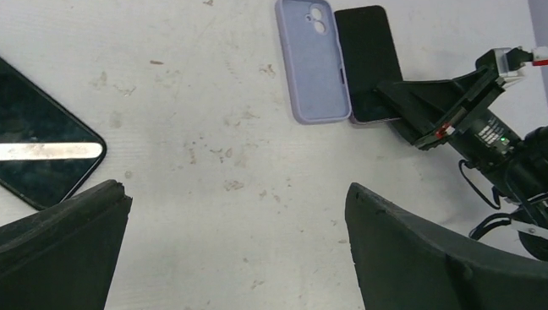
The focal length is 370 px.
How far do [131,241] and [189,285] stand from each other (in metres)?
0.067

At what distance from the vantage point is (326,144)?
1.408 ft

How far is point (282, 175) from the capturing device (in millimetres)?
394

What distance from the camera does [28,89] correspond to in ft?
0.899

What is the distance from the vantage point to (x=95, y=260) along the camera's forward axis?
0.116m

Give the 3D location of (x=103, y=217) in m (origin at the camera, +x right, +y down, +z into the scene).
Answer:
(-0.059, 0.022, 0.122)

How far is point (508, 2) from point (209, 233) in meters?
0.692

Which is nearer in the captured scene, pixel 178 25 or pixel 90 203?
pixel 90 203

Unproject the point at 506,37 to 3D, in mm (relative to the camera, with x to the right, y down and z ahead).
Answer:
(408, -207, 666)

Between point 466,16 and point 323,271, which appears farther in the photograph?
point 466,16

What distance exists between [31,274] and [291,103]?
350 millimetres

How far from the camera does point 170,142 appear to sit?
33.8 centimetres

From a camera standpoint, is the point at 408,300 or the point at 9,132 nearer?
the point at 408,300

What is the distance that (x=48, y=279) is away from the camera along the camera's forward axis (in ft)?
0.292

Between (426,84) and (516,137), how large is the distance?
0.112 meters

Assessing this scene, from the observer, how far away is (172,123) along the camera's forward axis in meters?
0.341

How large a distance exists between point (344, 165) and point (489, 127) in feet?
0.532

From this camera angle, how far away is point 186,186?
34.0 cm

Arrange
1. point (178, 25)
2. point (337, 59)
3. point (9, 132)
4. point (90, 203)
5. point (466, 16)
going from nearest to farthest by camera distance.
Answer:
point (90, 203) < point (9, 132) < point (178, 25) < point (337, 59) < point (466, 16)

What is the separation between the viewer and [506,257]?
0.081 meters

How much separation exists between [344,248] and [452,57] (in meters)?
0.355

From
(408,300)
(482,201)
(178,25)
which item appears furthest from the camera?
(482,201)

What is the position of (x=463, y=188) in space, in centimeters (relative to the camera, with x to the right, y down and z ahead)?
(26.9, 4.8, 54.2)
